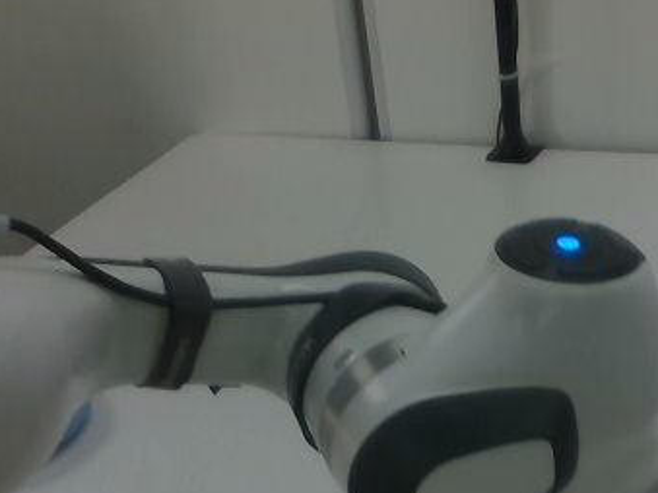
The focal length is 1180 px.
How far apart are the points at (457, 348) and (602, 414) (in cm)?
7.9
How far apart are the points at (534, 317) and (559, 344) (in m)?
0.017
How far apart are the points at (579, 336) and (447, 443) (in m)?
0.078
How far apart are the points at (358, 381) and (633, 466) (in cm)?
14.8
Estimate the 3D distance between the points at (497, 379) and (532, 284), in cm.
4.6
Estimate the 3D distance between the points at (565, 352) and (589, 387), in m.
0.023
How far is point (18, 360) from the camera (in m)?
0.449
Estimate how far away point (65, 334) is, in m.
0.482
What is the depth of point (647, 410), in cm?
56.9
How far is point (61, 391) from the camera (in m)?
0.478
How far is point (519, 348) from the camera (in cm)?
53.3
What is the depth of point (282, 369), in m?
0.617
